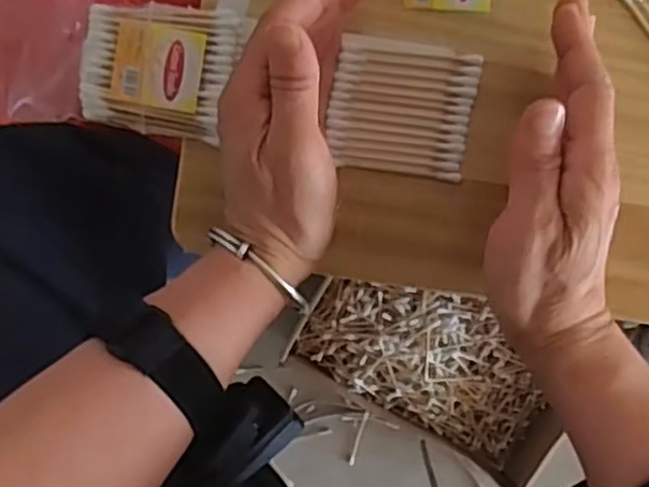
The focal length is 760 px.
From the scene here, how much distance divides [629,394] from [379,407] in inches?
22.51

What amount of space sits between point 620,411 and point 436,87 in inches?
7.32

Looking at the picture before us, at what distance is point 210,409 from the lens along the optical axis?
1.086ft

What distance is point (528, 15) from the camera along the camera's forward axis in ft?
1.292

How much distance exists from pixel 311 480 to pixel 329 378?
0.440 feet

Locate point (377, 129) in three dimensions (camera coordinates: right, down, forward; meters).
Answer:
(0.028, -0.058, 0.398)

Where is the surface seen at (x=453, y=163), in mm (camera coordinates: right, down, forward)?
(67, -40, 397)

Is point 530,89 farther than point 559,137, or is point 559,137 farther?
point 530,89

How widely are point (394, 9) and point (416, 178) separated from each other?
0.284 ft

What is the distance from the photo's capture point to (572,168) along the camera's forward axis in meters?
0.322

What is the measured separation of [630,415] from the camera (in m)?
0.304

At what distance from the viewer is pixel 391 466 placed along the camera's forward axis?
892mm

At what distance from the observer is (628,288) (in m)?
0.396

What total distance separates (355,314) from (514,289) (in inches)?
21.06

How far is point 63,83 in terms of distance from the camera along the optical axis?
0.399 m

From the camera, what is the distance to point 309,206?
0.330 metres

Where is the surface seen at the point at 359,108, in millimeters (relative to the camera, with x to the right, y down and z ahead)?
(18, -68, 397)

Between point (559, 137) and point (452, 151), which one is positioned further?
point (452, 151)

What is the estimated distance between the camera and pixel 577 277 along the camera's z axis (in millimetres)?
319

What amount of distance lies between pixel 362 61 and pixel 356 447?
1.992ft
